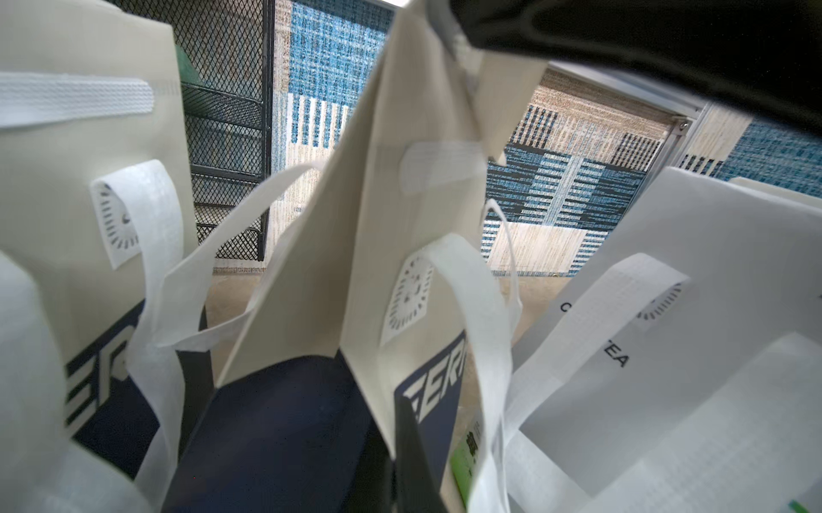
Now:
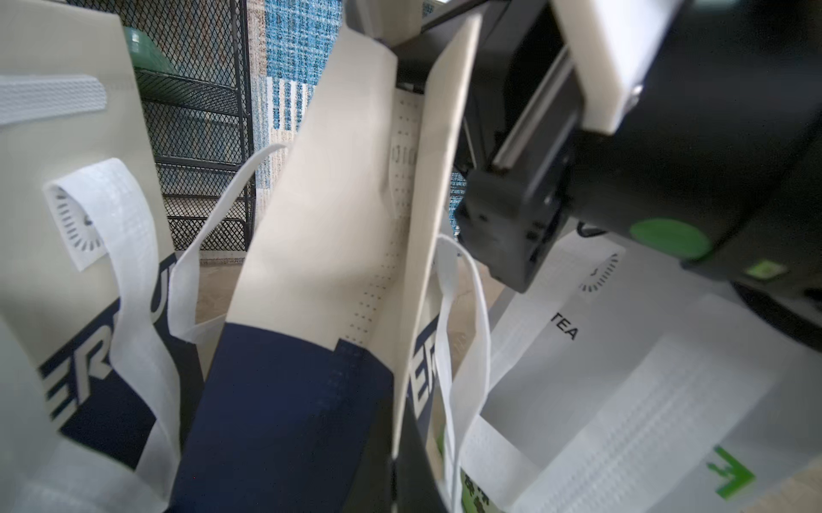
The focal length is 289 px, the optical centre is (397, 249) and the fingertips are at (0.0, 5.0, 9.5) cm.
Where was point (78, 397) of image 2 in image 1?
[98, 399]
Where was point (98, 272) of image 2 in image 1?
[130, 270]
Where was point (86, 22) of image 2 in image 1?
[143, 30]
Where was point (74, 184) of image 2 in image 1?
[119, 183]
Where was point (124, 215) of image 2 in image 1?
[160, 217]
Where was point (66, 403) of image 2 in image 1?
[85, 405]
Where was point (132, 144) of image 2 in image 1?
[172, 147]
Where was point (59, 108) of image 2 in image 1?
[112, 108]
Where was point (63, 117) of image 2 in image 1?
[115, 118]
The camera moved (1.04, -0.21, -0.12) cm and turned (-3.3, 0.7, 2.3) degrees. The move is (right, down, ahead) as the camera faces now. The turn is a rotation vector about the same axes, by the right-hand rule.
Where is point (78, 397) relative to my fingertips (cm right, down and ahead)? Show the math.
Match in image 1: (98, 399)
Lens distortion: small
Corrected for the turn = (98, 399) rotated by (3.3, -0.7, -2.3) degrees = (105, 392)
Disparity in x = 105 - 78 = 27 px
Pixels from centre = 105 - 397 = -292 px
Depth = (focal length · move right - pixels from centre · move ahead) / disparity = (289 · 1.04 - (-292) · (-0.12)) / 27 = (300.56 - 35.04) / 27 = 265.52 / 27 = 9.8 cm
Right of the camera ≈ -10.8 cm
Down from the camera ≈ 4.8 cm
Offset = (right, down, depth) - fingertips = (-10.8, 4.8, 9.8) - (0.0, 5.0, 9.5) = (-10.8, -0.2, 0.3) cm
Would closing now pinch that exact spot? no
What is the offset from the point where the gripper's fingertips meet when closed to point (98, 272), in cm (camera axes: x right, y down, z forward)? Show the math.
Match in image 1: (130, 270)
Lens distortion: small
Corrected for the turn = (130, 270) rotated by (3.3, -0.7, -2.3) degrees = (125, 264)
Disparity in x = 125 - 98 = 27 px
Pixels from centre = 125 - 397 = -272 px
Depth = (focal length · move right - pixels from centre · move ahead) / disparity = (289 · 1.04 - (-272) · (-0.12)) / 27 = (300.56 - 32.64) / 27 = 267.92 / 27 = 9.9 cm
Right of the camera = (x - centre x) · depth / focal length = (98 - 397) · 9.9 / 289 = -10.2 cm
Down from the camera = (y - centre y) · depth / focal length = (272 - 249) · 9.9 / 289 = 0.8 cm
Offset = (right, down, depth) - fingertips = (-10.2, 0.8, 9.9) - (0.0, 5.0, 9.5) = (-10.2, -4.2, 0.4) cm
Would closing now pinch that exact spot? no
